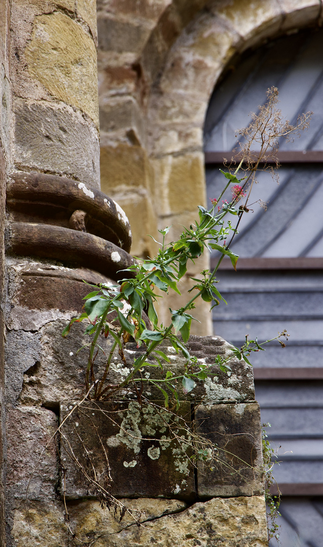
<question>please estimate depth for the carved stone moulding at (67, 223)
Report lengths in metres. Roughly is fine.</question>
<answer>Estimated at 2.2 m.</answer>
<question>please estimate depth for the pale green lichen patch at (131, 428)
Report lengths in metres. Roughly is fine.</question>
<answer>Estimated at 1.9 m.</answer>
<question>please estimate depth for the green plant at (167, 278)
Report lengths in metres. Roughly is fine.</question>
<answer>Estimated at 1.9 m.</answer>
<question>please estimate depth for the weathered stone block at (126, 450)
Report lengths in metres. Roughly is fine.</question>
<answer>Estimated at 1.9 m.</answer>
<question>please estimate depth for point (124, 455)
Report lengths in metres. Roughly is fine.</question>
<answer>Estimated at 1.9 m.</answer>
